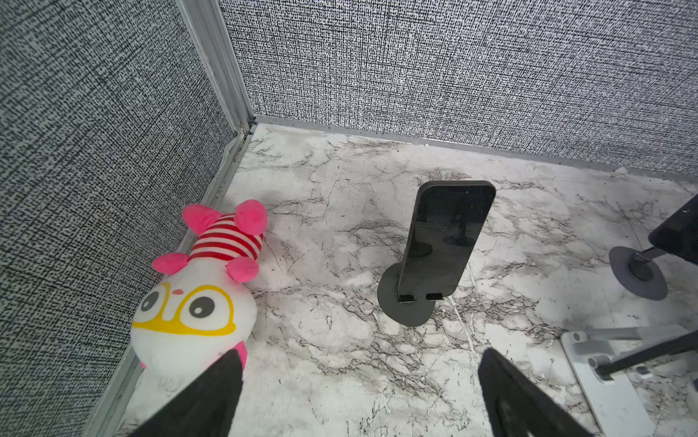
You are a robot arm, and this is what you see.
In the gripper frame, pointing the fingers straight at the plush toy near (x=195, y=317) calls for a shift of 16 centimeters left and 10 centimeters down.
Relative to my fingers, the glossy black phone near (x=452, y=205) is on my right.
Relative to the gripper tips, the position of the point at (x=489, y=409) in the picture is lower.
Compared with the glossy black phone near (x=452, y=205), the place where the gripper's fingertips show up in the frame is lower.
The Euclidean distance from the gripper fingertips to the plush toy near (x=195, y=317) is 22 centimeters.
